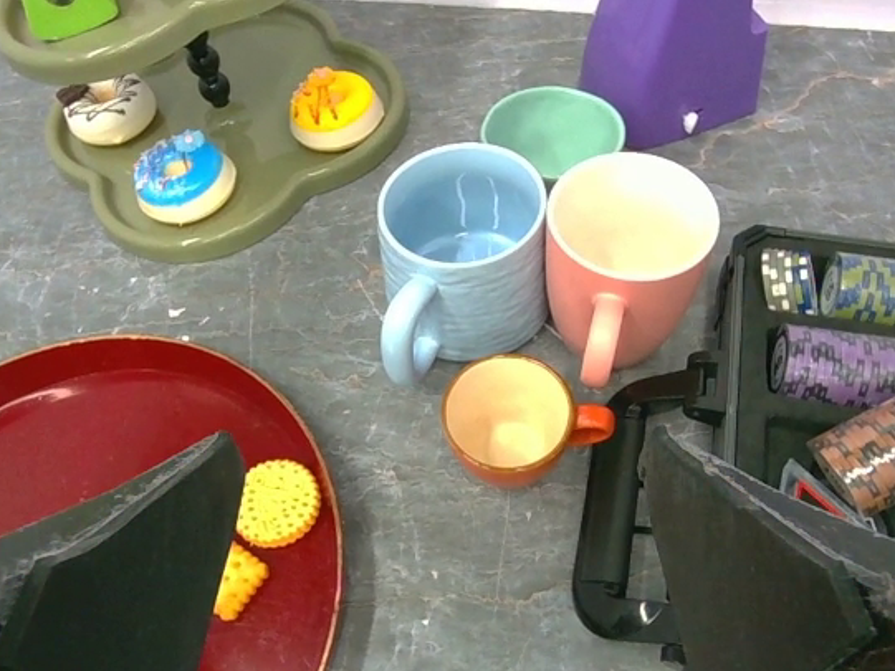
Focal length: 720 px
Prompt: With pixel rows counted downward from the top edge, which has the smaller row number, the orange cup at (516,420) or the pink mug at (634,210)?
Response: The pink mug

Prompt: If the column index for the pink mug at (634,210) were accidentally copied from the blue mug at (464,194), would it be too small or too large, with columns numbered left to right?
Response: Too small

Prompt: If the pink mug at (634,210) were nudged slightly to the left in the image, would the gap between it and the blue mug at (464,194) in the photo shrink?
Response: Yes

